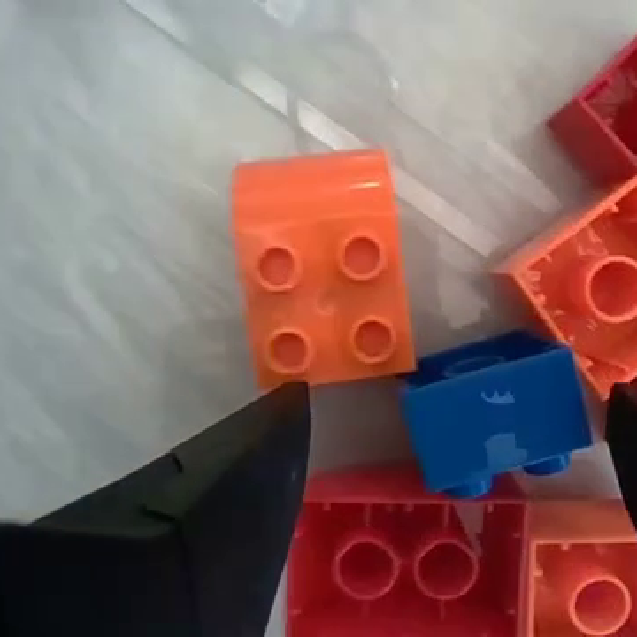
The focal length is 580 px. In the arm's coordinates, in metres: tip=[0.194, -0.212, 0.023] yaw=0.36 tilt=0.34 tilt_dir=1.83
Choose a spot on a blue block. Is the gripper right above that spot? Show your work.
Blue block: at (496, 413)
Where the gripper would land: (457, 415)
Error right in the picture ≈ 0.007 m
Error up in the picture ≈ 0.001 m
Picture right, in the arm's axes = (cos(yaw), sin(yaw)) = (cos(0.36), sin(0.36)) = (0.936, 0.352)
Picture up, in the arm's axes = (-sin(yaw), cos(yaw)) = (-0.352, 0.936)
Move = error right × picture right + error up × picture up = 0.007 × (0.936, 0.352) + 0.001 × (-0.352, 0.936) = (0.006, 0.003) m
New position = tip + move = (0.194, -0.212) + (0.006, 0.003) = (0.200, -0.209) m
Distance to move = √(0.006² + 0.003²) = 0.007 m
Lined up (within 0.02 m)? 0.007 < 0.02, so yes
